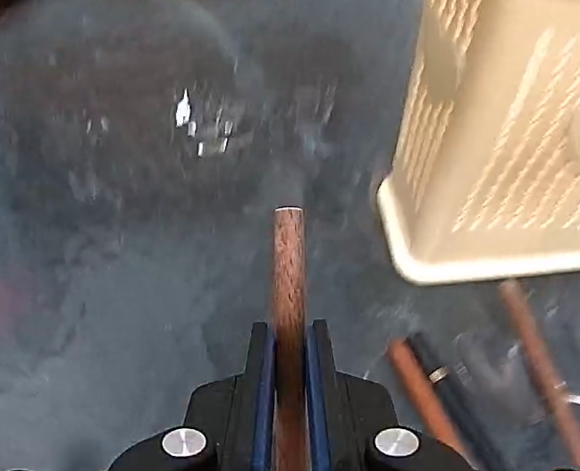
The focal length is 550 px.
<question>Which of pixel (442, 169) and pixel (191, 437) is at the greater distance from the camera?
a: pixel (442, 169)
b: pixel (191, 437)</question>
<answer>a</answer>
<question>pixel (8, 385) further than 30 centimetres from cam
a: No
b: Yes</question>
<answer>a</answer>
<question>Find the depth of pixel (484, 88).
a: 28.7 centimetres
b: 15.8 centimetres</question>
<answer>b</answer>
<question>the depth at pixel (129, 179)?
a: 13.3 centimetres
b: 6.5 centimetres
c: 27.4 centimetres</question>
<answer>c</answer>
